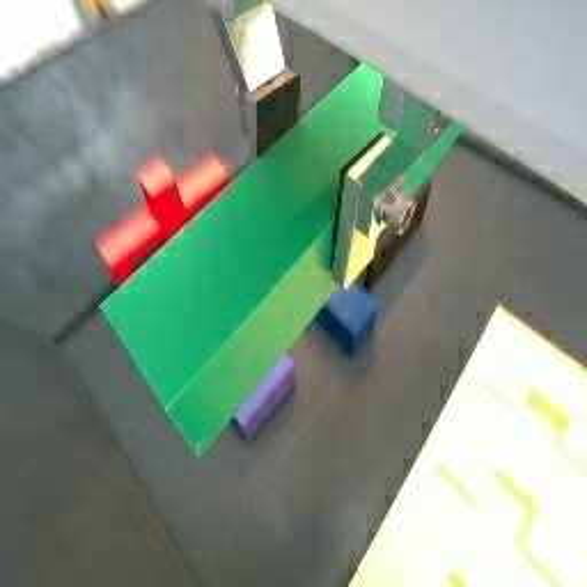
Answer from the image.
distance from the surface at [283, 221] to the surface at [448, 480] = 22.3 cm
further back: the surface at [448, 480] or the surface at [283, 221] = The surface at [448, 480]
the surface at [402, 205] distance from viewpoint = 11.6 cm
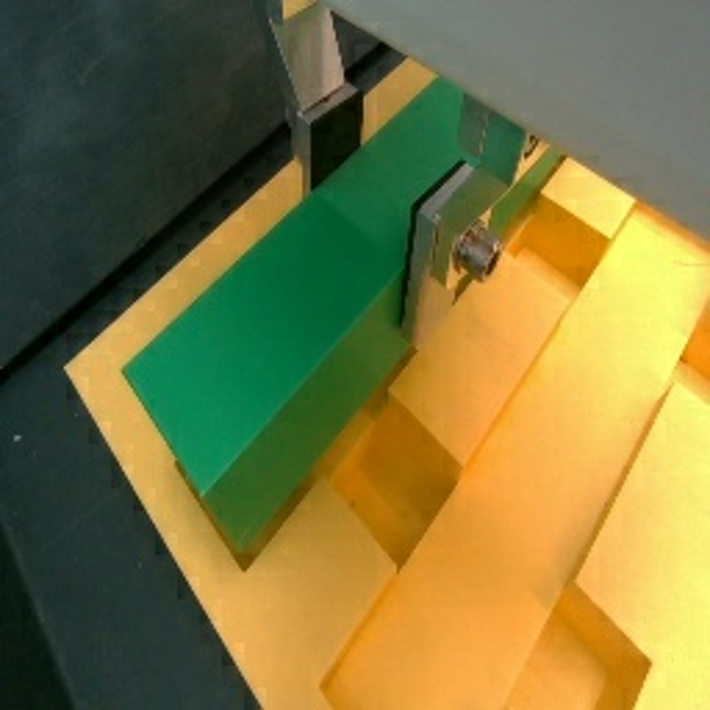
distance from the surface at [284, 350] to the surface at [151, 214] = 19.3 cm
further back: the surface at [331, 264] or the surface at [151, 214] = The surface at [151, 214]
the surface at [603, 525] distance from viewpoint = 13.2 cm
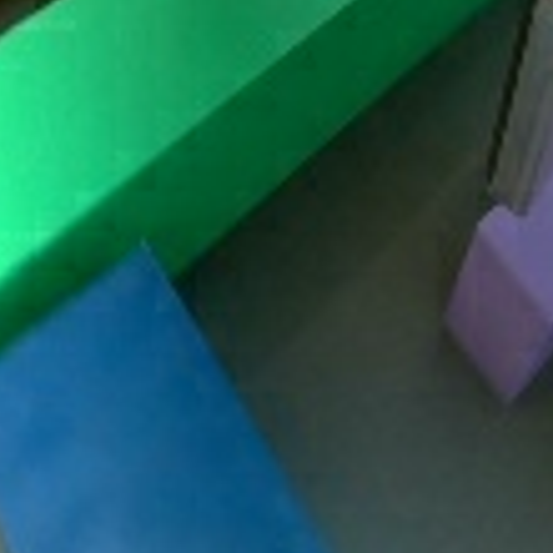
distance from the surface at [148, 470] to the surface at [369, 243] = 7.9 cm
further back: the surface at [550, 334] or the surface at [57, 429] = The surface at [550, 334]
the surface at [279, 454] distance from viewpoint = 16.4 cm
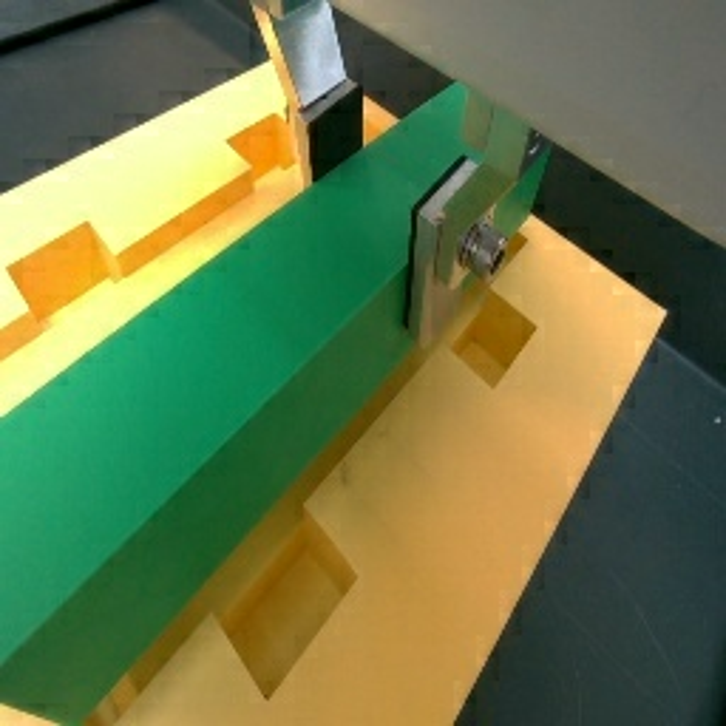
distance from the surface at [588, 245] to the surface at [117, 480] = 26.2 cm
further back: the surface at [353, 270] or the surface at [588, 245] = The surface at [588, 245]
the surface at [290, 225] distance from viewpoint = 12.3 cm
